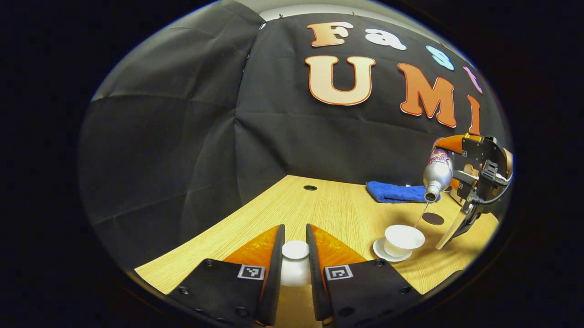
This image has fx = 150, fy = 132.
The scene depth at pixel 253,261 is 0.08 metres.
In camera coordinates, pixel 175,221 has a depth of 0.36 metres.
Measured from the camera, the farther of pixel 169,189 and pixel 294,176 is pixel 294,176.
